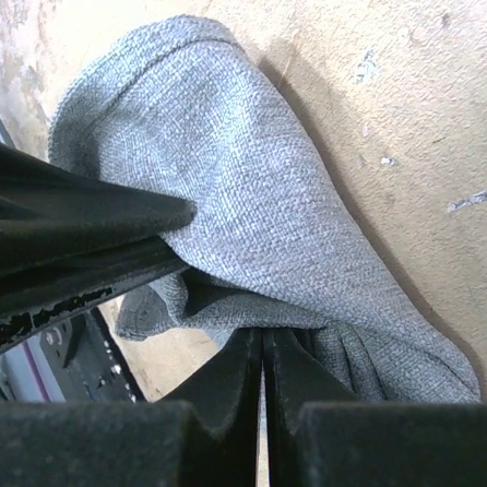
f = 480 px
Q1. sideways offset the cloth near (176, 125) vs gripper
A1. Approximately 0.021 m left.

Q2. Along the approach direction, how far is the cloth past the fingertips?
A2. Around 0.018 m forward.

